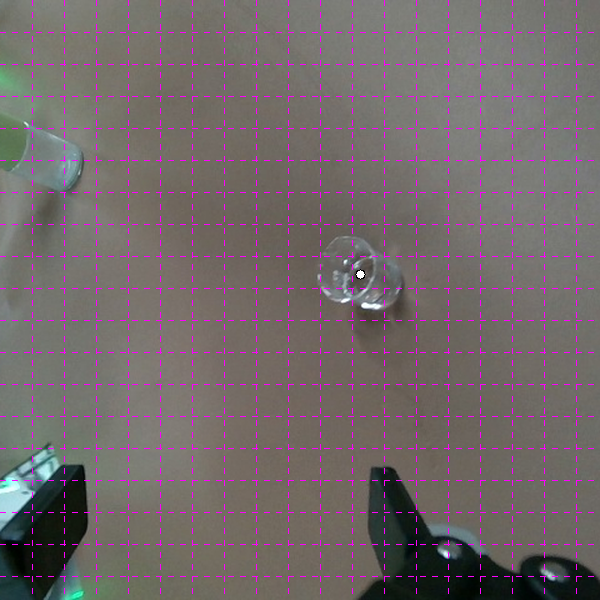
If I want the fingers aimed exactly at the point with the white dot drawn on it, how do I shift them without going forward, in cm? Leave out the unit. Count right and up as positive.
9.5, 5.4
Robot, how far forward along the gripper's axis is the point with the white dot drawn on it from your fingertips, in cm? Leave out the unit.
25.4
